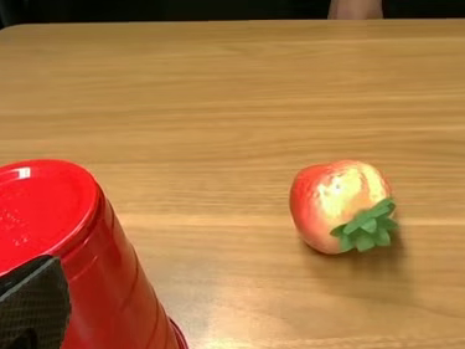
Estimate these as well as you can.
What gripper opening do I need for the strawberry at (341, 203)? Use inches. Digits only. 2.3
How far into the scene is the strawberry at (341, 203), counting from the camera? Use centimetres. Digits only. 26.6
